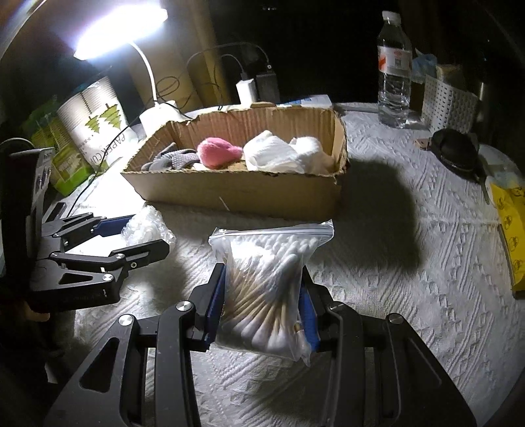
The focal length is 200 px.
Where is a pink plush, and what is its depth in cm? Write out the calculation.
Location: (216, 153)
Edge pixels: (199, 159), (232, 144)
Apparent size = √((232 - 199)² + (159 - 144)²) = 36 px
Real size ≈ 4.2 cm
Distance from the camera = focal length · real size / apparent size = 200 · 4.2 / 36 = 23.3 cm
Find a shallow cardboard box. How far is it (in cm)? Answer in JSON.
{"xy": [294, 196], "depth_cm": 16.3}
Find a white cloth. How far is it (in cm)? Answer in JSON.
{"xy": [416, 246], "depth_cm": 15.2}
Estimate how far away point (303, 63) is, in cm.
36.6
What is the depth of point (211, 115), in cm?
26.1
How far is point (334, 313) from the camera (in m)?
0.07
